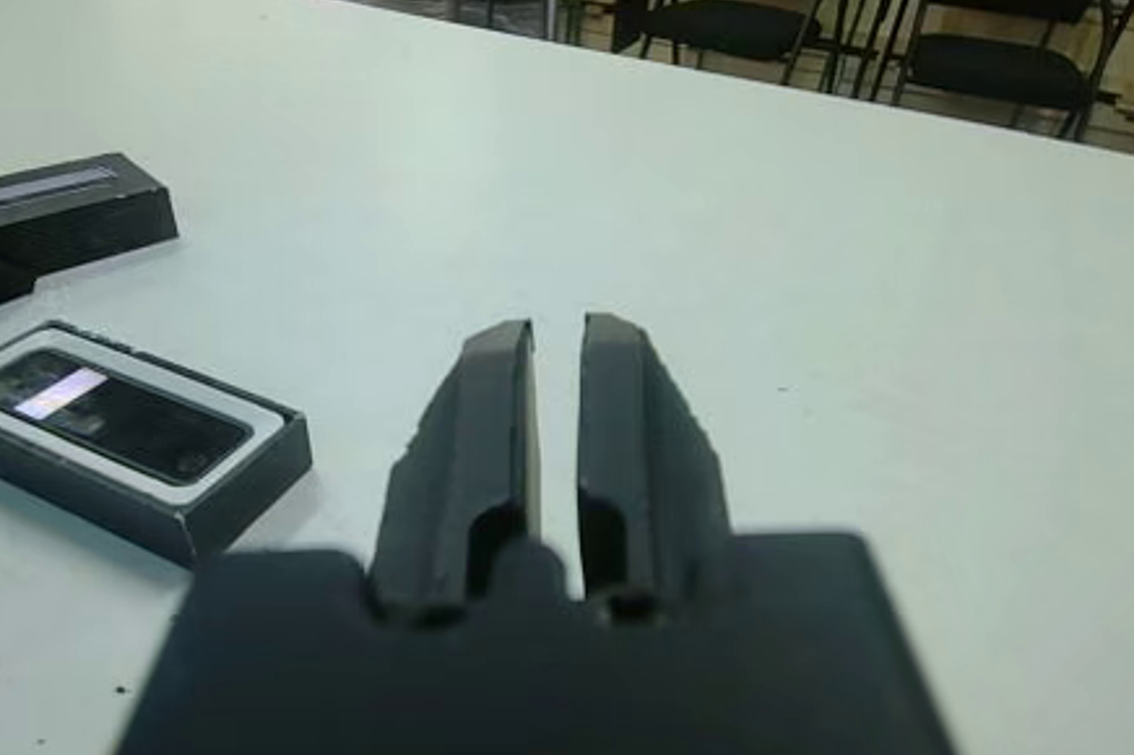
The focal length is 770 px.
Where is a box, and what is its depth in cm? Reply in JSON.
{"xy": [183, 524], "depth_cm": 19.8}
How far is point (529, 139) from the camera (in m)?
0.523
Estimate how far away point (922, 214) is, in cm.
46.3
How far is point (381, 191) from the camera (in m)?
0.432
